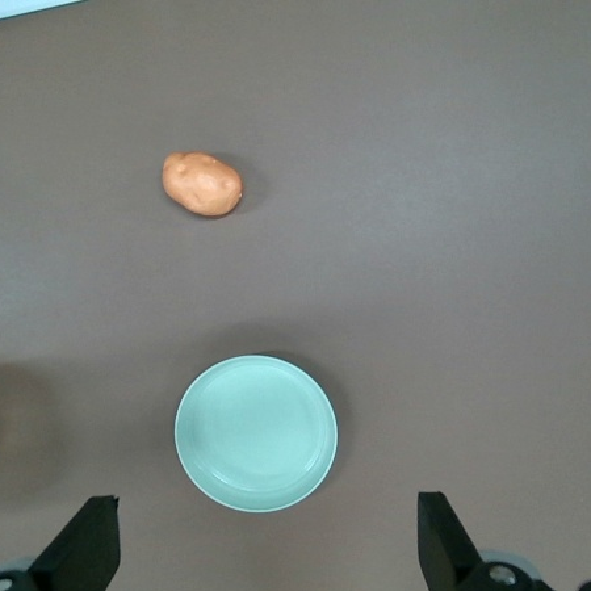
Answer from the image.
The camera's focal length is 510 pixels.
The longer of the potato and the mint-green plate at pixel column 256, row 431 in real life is the mint-green plate.
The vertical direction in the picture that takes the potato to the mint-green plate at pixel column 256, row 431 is down.
